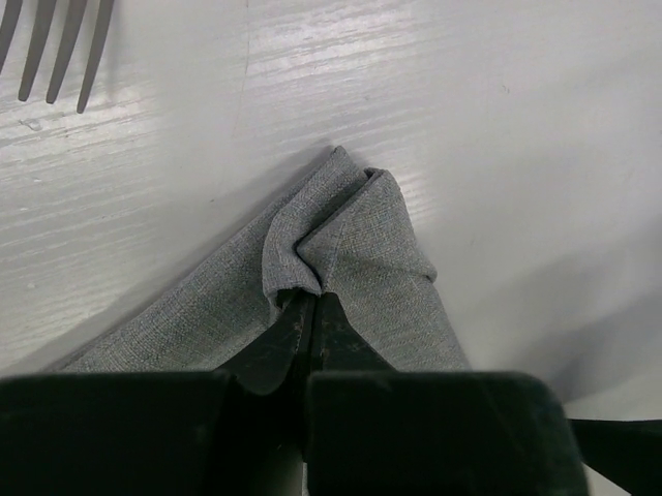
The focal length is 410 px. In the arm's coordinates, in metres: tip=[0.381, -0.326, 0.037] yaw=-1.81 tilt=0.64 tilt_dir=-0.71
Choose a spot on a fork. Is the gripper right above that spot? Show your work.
Fork: at (72, 18)
Going straight down, the gripper lands at: (303, 277)
Offset right in the picture ≈ -0.067 m
Offset up in the picture ≈ 0.092 m
Picture right, in the arm's axes = (cos(yaw), sin(yaw)) = (cos(-1.81), sin(-1.81)) = (-0.237, -0.972)
Picture up, in the arm's axes = (-sin(yaw), cos(yaw)) = (0.972, -0.237)
Move = offset right × picture right + offset up × picture up = -0.067 × (-0.237, -0.972) + 0.092 × (0.972, -0.237) = (0.105, 0.043) m
Goal = tip + move = (0.381, -0.326) + (0.105, 0.043) = (0.486, -0.283) m
Distance to move = √(0.105² + 0.043²) = 0.113 m
Lined up (within 0.02 m)? 0.113 ≥ 0.02, so no
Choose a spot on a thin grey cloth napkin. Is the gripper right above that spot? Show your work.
Thin grey cloth napkin: at (336, 235)
Going straight down, the gripper lands at: (303, 277)
Offset right in the picture ≈ 0.009 m
Offset up in the picture ≈ 0.022 m
Picture right, in the arm's axes = (cos(yaw), sin(yaw)) = (cos(-1.81), sin(-1.81)) = (-0.237, -0.972)
Picture up, in the arm's axes = (-sin(yaw), cos(yaw)) = (0.972, -0.237)
Move = offset right × picture right + offset up × picture up = 0.009 × (-0.237, -0.972) + 0.022 × (0.972, -0.237) = (0.019, -0.014) m
Goal = tip + move = (0.381, -0.326) + (0.019, -0.014) = (0.400, -0.340) m
Distance to move = √(0.019² + (-0.014)²) = 0.024 m
Lined up (within 0.02 m)? 0.024 ≥ 0.02, so no
